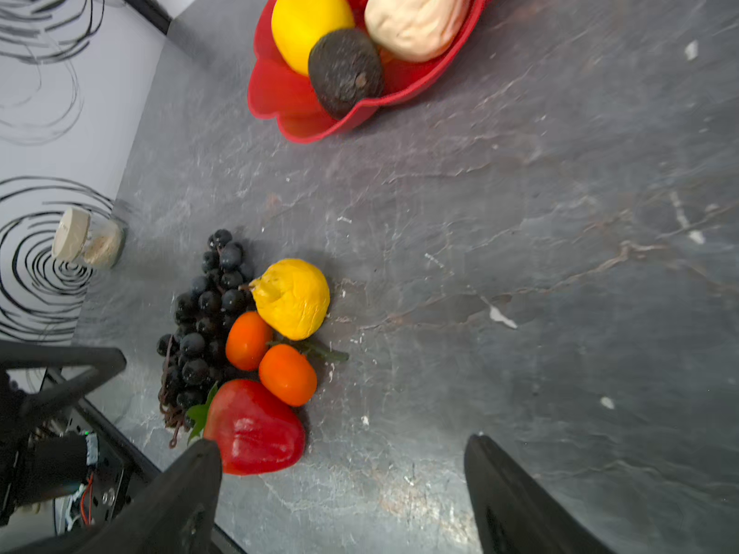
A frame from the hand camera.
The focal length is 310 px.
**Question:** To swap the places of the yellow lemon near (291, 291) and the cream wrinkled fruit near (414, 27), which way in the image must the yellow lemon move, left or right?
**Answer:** right

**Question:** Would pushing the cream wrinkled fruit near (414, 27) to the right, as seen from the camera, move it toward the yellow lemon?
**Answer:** no

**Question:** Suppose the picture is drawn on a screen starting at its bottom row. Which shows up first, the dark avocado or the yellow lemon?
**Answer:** the yellow lemon

